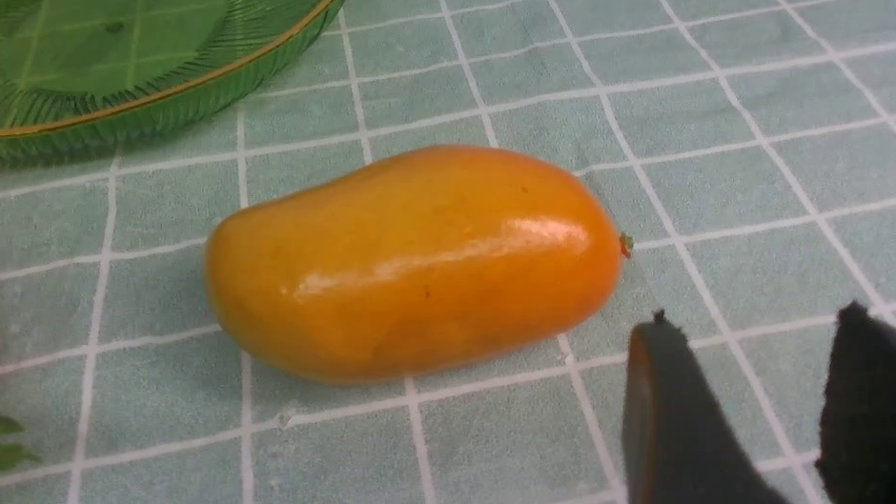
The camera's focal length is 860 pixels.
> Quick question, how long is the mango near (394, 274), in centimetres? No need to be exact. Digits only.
11
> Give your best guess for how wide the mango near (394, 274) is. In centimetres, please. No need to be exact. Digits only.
6
